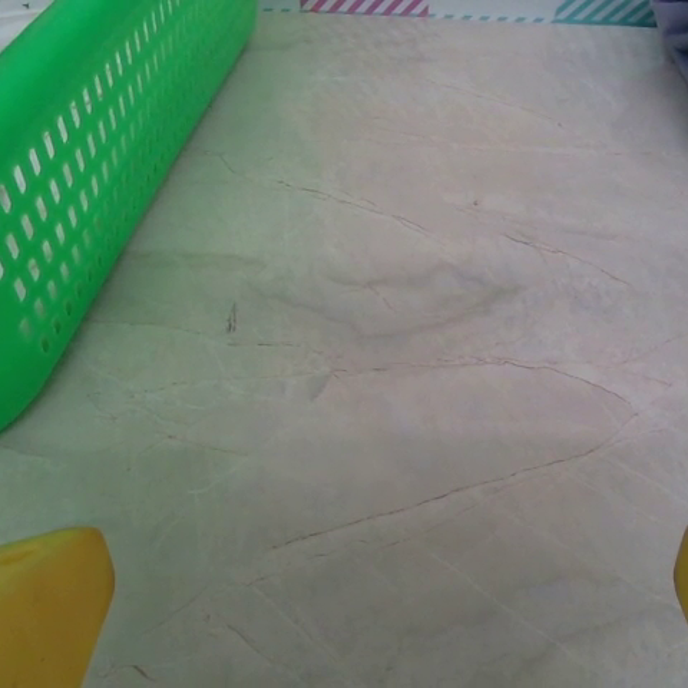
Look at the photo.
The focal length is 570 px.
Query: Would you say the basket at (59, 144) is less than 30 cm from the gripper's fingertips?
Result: Yes
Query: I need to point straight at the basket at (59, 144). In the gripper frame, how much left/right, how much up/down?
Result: 8.6 cm left, 5.6 cm up
